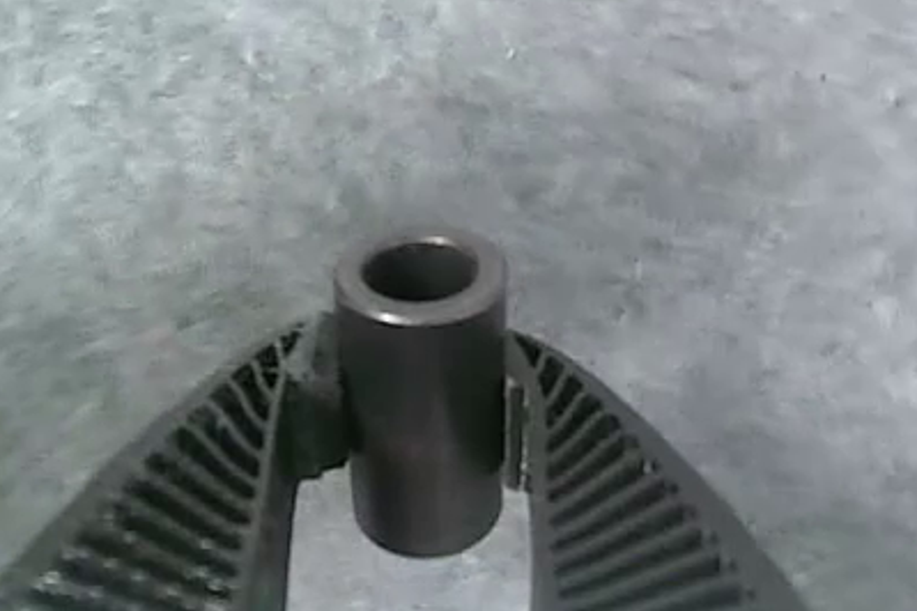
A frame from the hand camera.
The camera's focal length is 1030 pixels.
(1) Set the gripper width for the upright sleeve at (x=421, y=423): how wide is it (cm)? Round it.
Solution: Maybe 3cm.
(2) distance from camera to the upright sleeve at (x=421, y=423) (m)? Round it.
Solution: Approximately 0.12m.
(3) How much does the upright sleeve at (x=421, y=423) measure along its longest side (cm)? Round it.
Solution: Probably 4cm.
